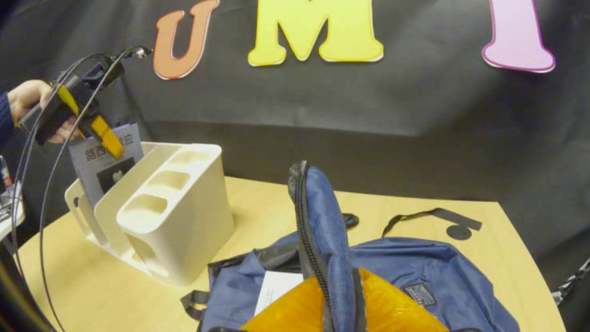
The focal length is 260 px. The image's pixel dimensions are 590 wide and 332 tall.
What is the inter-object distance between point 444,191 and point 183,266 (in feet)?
1.862

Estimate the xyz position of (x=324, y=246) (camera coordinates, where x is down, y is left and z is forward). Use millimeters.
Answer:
(48, -15, 132)

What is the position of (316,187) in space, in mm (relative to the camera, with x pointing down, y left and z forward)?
(14, -13, 157)

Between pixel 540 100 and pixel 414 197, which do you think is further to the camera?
pixel 414 197

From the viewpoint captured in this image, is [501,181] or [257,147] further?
[257,147]

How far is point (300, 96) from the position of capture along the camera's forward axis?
1.971 feet

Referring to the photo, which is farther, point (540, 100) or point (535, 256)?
point (535, 256)

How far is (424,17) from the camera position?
407 millimetres

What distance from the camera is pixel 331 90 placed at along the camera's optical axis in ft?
1.843

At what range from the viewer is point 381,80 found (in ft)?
1.639

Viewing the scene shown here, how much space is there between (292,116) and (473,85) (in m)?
0.414

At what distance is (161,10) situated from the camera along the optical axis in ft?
2.337

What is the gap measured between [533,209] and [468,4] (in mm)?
543

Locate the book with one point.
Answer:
(101,173)

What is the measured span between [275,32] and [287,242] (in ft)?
1.792

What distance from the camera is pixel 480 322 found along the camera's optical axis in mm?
207

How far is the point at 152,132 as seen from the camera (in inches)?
35.44

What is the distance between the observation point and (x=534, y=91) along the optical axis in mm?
335

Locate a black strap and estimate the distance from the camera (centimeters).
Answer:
[446, 214], 49.6 centimeters

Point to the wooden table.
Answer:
[138, 313]

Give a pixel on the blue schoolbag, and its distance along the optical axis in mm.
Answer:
(442, 281), 303 mm

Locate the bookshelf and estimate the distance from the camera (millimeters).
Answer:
(177, 208), 336 millimeters
